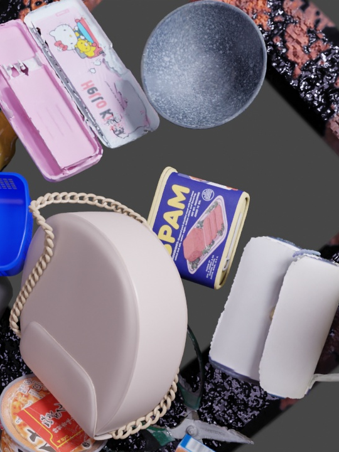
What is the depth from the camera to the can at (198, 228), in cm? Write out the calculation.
Opposite edges: (216, 183), (184, 279)
True size across the line of sight ≈ 11.1 cm
Size in the image = √((216 - 184)² + (279 - 183)²) = 101 px
Focal length ≈ 580 px
Depth = focal length · true size / size in the image = 580 · 11.1 / 101 = 63.7 cm
